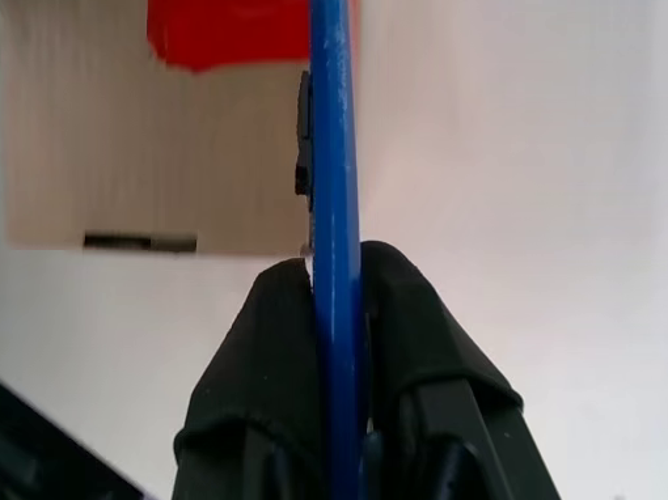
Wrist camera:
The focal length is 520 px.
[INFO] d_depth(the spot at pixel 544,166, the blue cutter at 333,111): 4.7 inches
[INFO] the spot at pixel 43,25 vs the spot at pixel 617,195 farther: the spot at pixel 617,195
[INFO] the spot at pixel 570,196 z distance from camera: 7.8 inches
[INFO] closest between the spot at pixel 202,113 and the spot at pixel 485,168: the spot at pixel 202,113
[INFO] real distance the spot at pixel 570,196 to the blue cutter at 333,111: 5.9 inches
